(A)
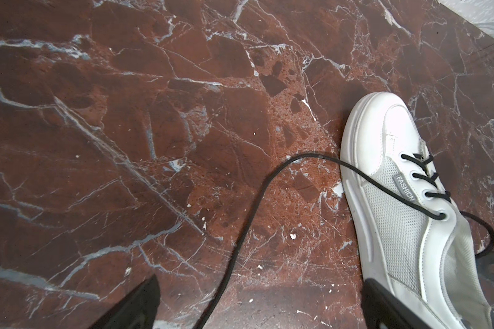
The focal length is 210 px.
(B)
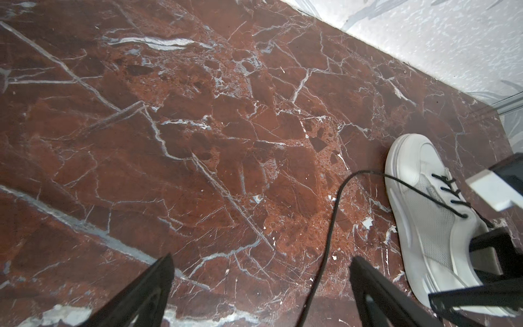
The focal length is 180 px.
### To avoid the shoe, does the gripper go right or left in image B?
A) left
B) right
A

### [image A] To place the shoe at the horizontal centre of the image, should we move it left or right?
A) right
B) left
B

